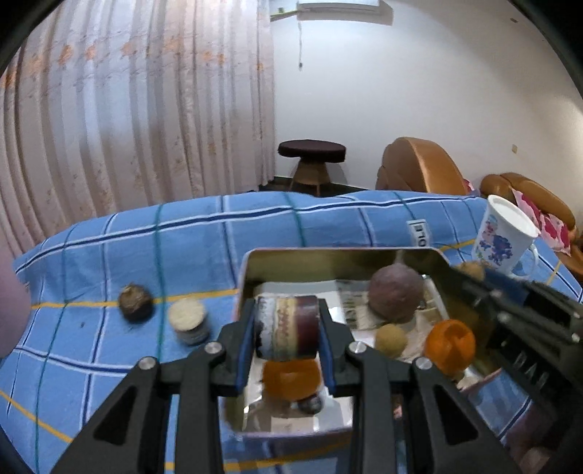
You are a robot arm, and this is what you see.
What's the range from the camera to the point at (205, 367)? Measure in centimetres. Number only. 6.6
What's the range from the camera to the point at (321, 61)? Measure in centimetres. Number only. 163.5
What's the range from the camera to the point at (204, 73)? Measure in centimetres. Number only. 104.1
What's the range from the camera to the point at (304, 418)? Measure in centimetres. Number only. 11.8
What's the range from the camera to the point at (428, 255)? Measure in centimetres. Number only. 20.4
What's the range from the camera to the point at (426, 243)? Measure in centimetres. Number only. 24.9
